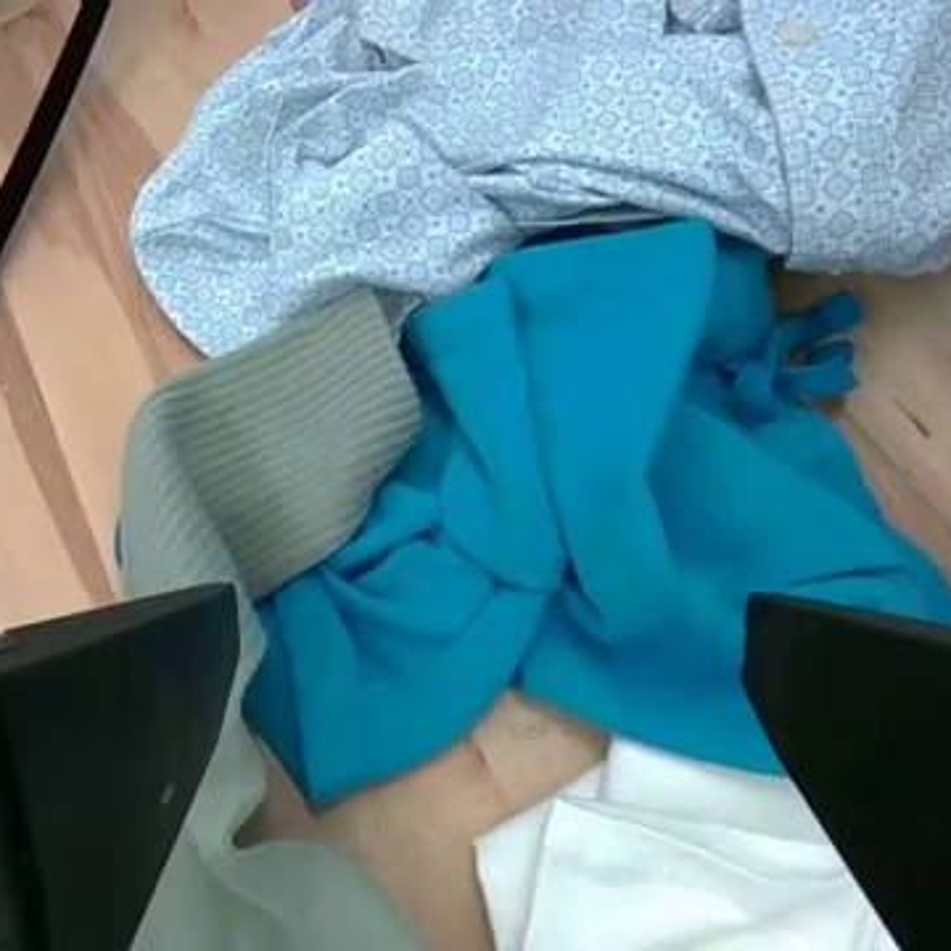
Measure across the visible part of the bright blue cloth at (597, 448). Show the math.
Actual size ≈ 14.0 cm
Endpoints: (582, 242), (619, 732)
Size in pixels = √((619 - 582)² + (732 - 242)²) = 491 px
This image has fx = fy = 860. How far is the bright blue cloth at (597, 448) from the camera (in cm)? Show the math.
Depth = focal length × actual size / size in pixels = 860 × 14.0 / 491 = 24.5 cm
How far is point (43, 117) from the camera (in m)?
0.40
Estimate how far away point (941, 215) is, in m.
0.17
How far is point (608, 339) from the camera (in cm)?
24.3
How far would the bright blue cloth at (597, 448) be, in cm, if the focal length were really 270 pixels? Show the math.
Depth = focal length × actual size / size in pixels = 270 × 14.0 / 491 = 7.7 cm
